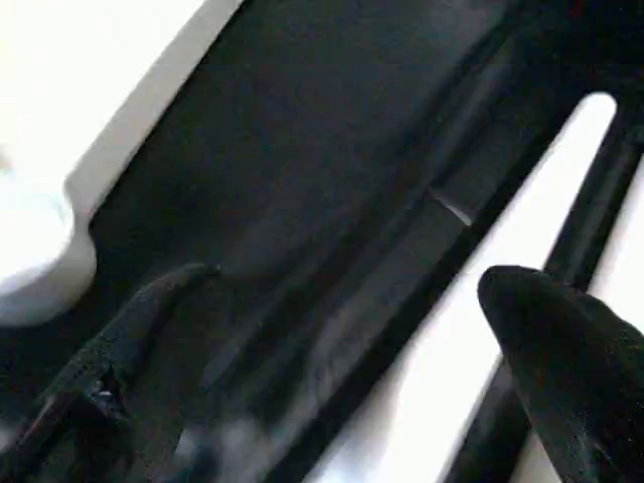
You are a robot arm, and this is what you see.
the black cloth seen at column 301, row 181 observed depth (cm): 23.0
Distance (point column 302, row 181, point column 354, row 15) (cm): 18.9
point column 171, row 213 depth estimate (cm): 20.8
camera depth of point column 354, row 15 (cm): 33.0
